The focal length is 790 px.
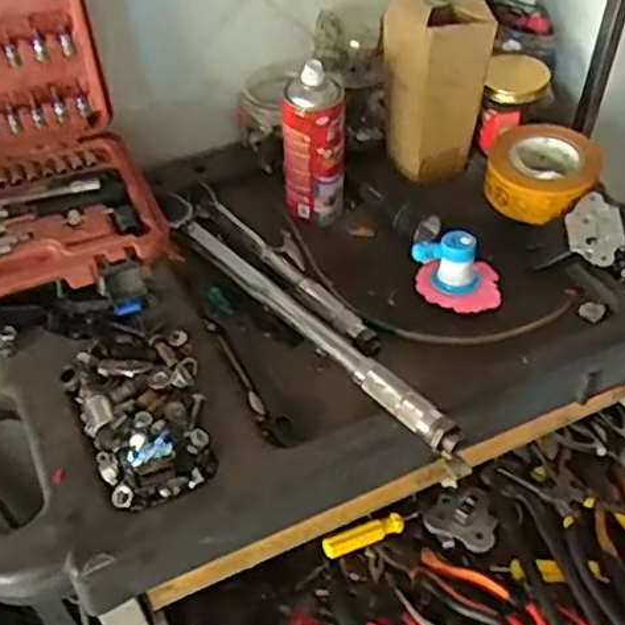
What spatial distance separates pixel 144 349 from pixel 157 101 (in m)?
0.311

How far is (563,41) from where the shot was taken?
3.178 ft

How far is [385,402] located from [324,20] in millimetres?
447

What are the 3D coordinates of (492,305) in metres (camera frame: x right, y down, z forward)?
(0.183, -0.006, 0.800)

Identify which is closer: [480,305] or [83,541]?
[83,541]

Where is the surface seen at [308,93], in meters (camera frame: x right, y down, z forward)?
(-0.004, -0.215, 0.784)

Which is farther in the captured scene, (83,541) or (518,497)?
(518,497)

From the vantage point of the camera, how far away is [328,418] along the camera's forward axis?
0.706m

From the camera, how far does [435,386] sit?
73.4 cm

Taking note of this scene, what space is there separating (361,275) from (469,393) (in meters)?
0.188

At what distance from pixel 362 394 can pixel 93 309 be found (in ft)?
0.915

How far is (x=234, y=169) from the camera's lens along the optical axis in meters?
0.936

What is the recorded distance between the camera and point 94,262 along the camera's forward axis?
687mm

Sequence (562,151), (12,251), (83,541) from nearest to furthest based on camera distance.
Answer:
(83,541) → (12,251) → (562,151)

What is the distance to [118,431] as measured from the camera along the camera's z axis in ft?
2.193

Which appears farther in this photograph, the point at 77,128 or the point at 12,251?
the point at 77,128

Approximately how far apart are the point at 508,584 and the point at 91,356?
0.464 meters

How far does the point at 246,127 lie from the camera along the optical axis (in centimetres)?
92.2

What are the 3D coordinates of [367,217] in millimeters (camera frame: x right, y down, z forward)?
(62, -106, 886)

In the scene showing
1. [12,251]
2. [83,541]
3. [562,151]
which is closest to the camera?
[83,541]

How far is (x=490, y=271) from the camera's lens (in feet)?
2.769

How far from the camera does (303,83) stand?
2.574 feet

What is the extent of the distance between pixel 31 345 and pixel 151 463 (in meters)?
0.199
